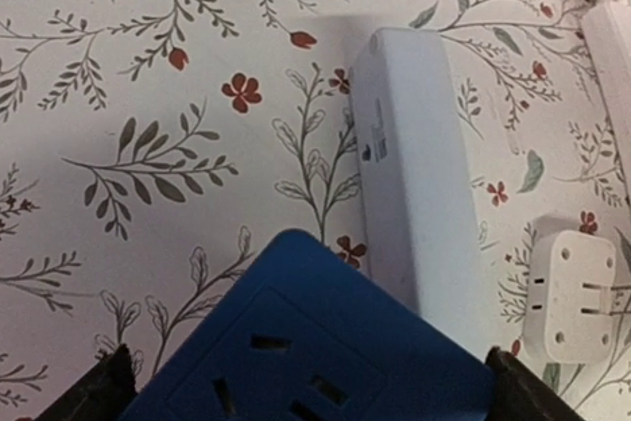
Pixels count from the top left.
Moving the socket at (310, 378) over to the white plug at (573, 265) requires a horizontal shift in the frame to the right.
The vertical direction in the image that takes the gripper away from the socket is down.
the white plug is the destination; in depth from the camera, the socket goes farther
